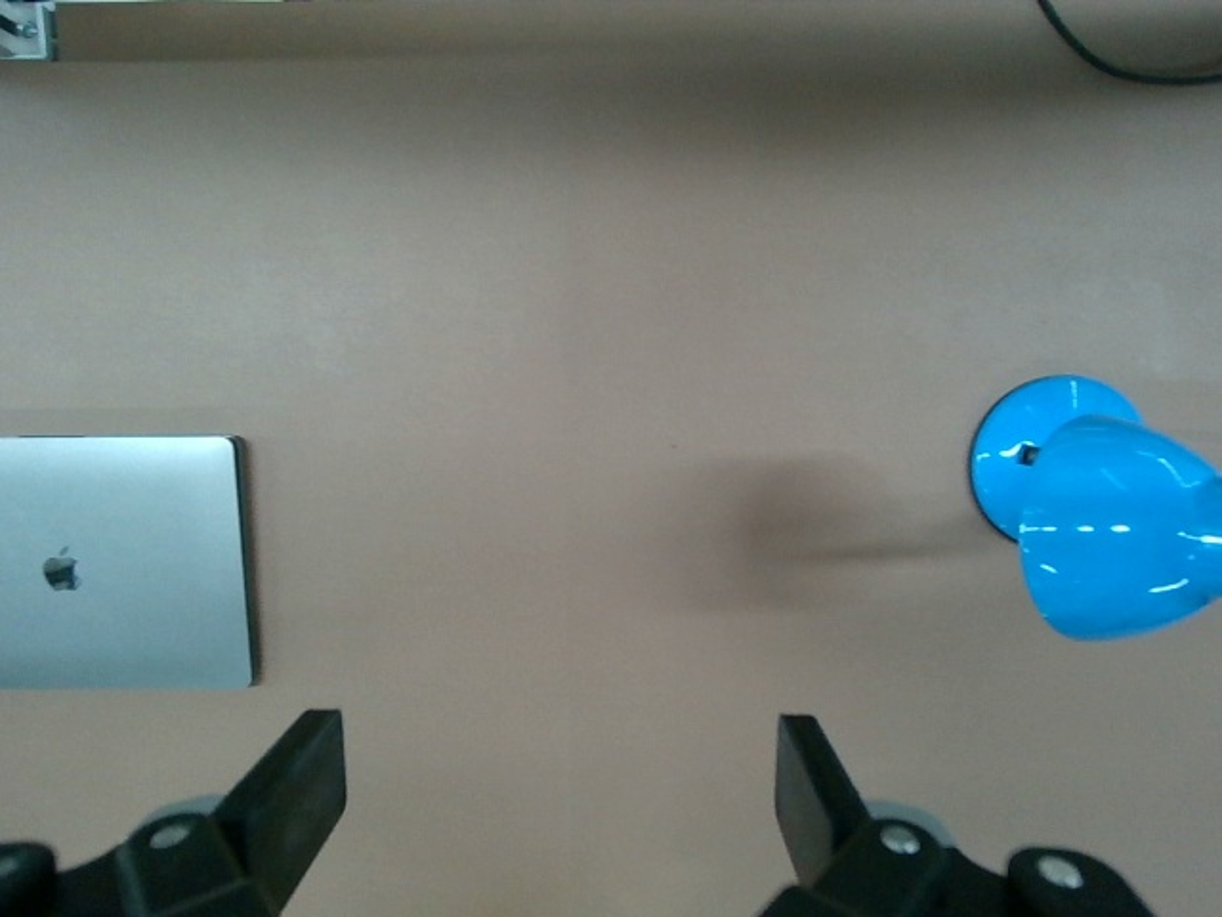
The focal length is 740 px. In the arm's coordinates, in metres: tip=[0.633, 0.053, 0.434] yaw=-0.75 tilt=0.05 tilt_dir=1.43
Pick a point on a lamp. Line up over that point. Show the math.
Lamp: at (1110, 507)
Spot straight below the gripper: (613, 494)
Error right in the picture ≈ 0.244 m
Error up in the picture ≈ 0.021 m
Picture right, in the arm's axes = (cos(yaw), sin(yaw)) = (cos(-0.75), sin(-0.75)) = (0.732, -0.682)
Picture up, in the arm's axes = (-sin(yaw), cos(yaw)) = (0.682, 0.732)
Move = error right × picture right + error up × picture up = 0.244 × (0.732, -0.682) + 0.021 × (0.682, 0.732) = (0.193, -0.151) m
Goal = tip + move = (0.633, 0.053) + (0.193, -0.151) = (0.826, -0.098) m
Distance to move = √(0.193² + (-0.151)²) = 0.245 m
Already lined up (within 0.02 m)? 0.245 ≥ 0.02, so no
